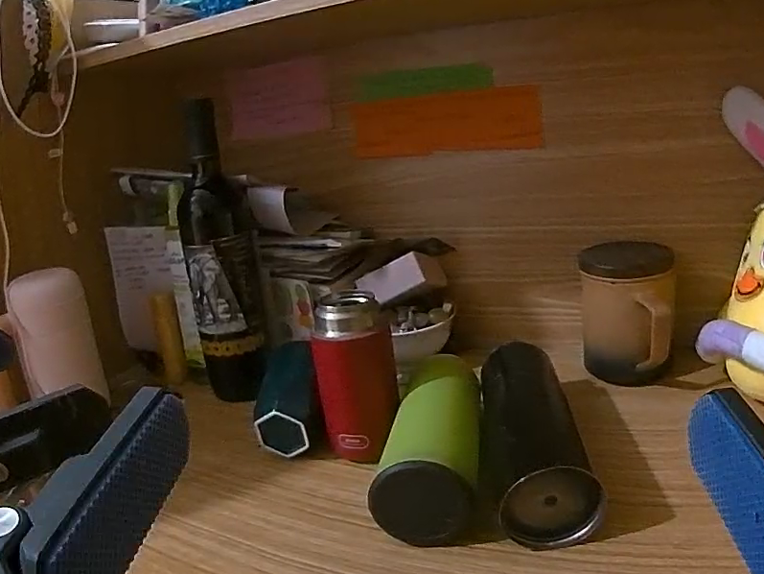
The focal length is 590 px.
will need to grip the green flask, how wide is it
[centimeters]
6.0 cm
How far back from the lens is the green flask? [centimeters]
32.7 cm
